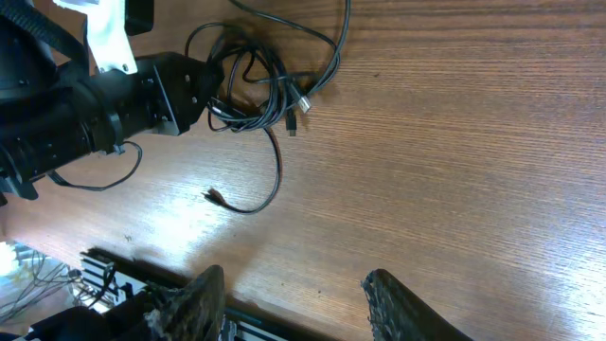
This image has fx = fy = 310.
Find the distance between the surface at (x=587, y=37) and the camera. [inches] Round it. Around 8 in
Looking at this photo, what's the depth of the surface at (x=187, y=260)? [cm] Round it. Around 44 cm
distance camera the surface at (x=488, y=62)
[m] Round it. Around 0.24 m
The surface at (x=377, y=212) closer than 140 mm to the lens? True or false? False
